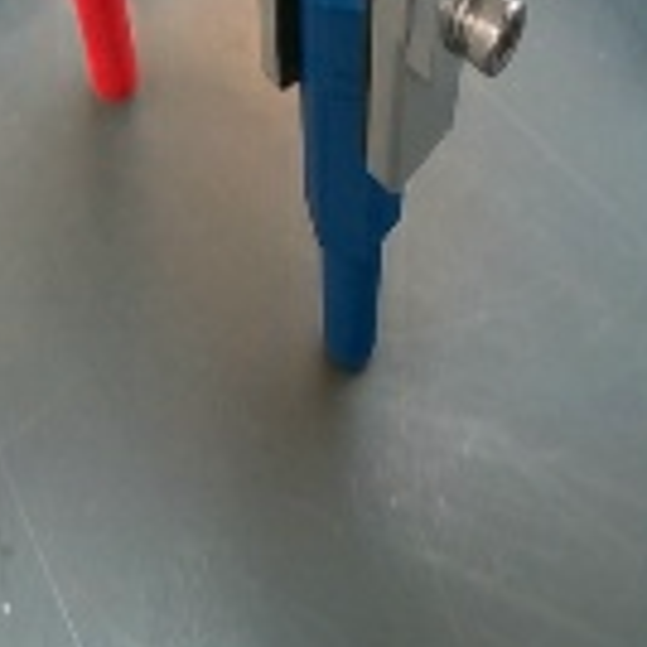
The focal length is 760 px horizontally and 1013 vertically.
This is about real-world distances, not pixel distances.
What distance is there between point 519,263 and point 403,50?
121 millimetres

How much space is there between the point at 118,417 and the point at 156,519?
24mm

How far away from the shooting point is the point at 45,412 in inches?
8.03

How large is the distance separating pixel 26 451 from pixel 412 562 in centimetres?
10.3

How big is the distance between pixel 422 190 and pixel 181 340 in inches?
3.24

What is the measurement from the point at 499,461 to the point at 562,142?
0.09m

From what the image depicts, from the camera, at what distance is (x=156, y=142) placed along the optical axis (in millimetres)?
237

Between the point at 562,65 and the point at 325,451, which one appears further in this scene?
the point at 562,65

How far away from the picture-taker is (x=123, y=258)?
0.727 ft

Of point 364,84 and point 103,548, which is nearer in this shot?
point 364,84

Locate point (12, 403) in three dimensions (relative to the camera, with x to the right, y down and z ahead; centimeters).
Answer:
(-8.4, 1.6, 20.4)

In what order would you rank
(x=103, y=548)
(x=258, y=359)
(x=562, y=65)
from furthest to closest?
(x=562, y=65), (x=258, y=359), (x=103, y=548)

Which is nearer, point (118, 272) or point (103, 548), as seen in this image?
point (103, 548)

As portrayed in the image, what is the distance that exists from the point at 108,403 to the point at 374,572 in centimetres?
7.8

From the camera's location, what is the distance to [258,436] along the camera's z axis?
205mm

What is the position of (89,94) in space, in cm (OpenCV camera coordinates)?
(-7.7, -5.6, 24.2)

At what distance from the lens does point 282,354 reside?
213mm

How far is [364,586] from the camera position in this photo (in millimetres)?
193

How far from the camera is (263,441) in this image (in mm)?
205

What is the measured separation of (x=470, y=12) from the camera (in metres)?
0.11

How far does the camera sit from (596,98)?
0.25 meters

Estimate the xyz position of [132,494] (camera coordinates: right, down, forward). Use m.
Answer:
(-0.049, 0.033, 0.198)

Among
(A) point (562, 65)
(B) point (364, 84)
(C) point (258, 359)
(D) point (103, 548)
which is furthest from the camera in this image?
(A) point (562, 65)
